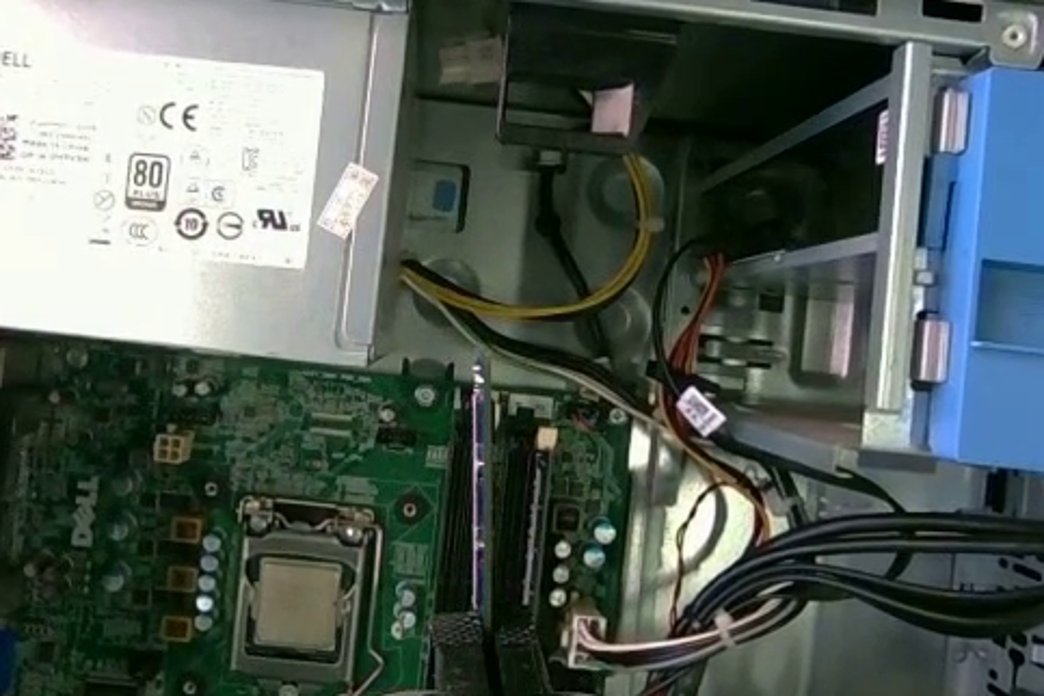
(1) Can I get the width of the CPU socket? A rough figure will do.
Solution: 5 cm
(2) How far off is the CPU socket from whoever took this picture? A rough figure will do.
Solution: 32 cm
